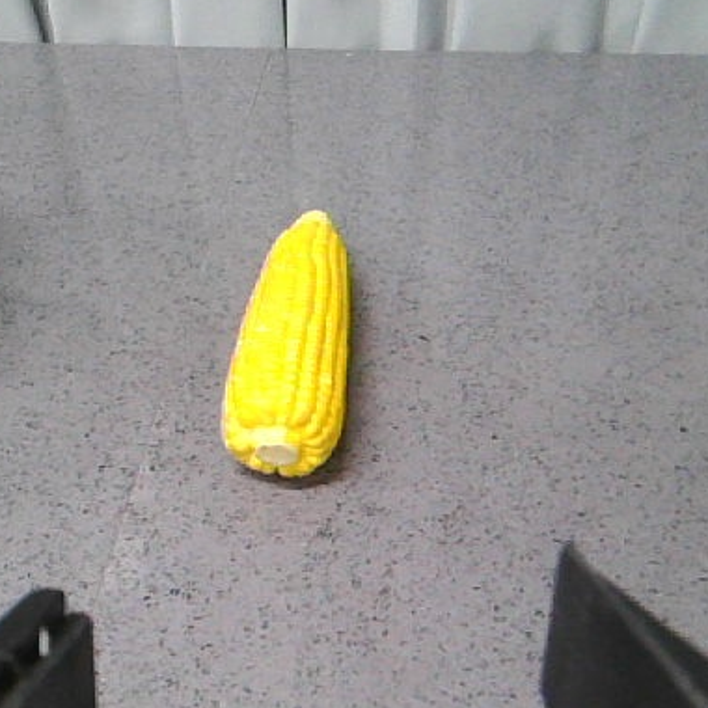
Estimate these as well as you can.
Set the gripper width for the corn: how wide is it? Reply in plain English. The corn: about 48 millimeters.
